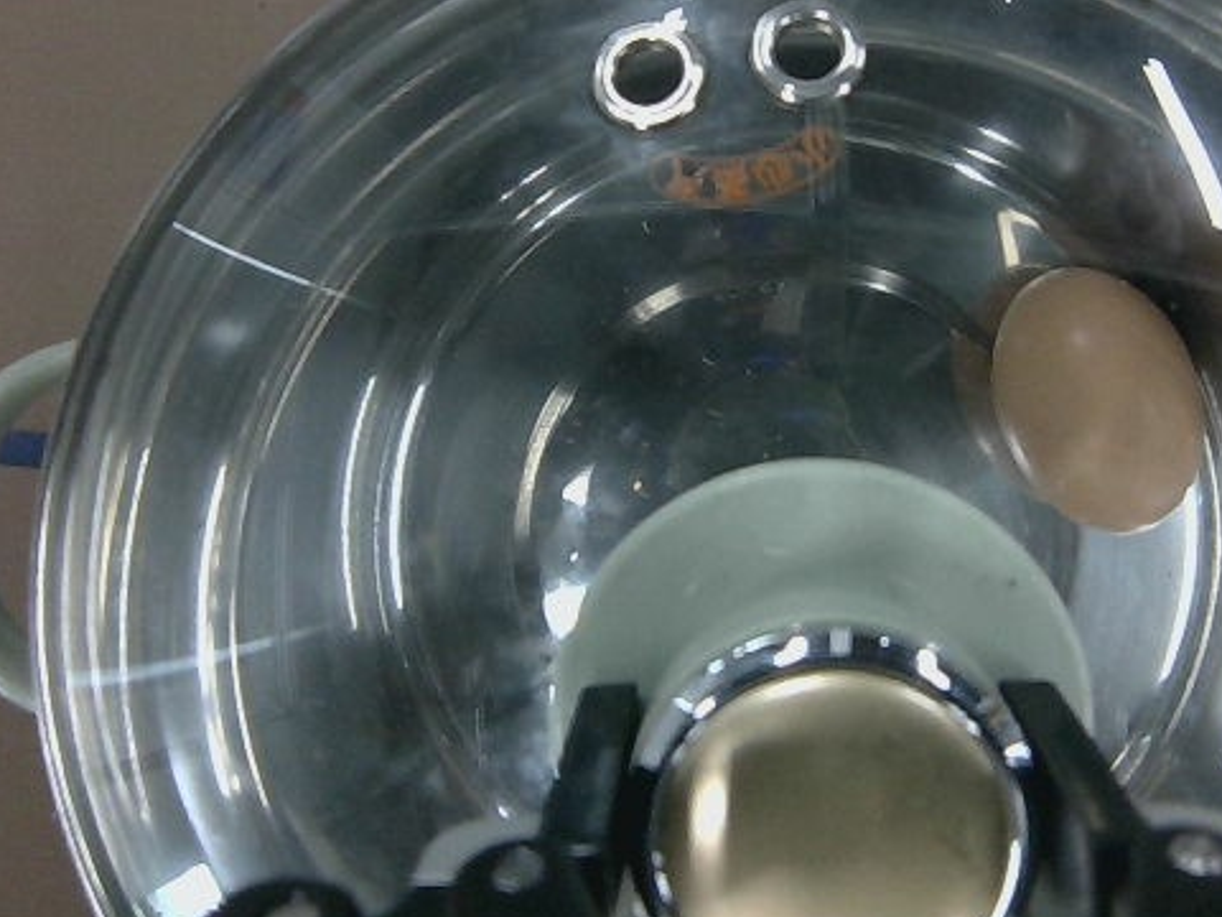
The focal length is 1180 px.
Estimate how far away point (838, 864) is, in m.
0.127
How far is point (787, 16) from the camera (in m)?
0.210
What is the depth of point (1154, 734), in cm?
27.5
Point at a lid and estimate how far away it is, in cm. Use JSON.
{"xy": [668, 182], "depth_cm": 25.0}
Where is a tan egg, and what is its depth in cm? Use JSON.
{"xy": [1098, 408], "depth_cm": 24.3}
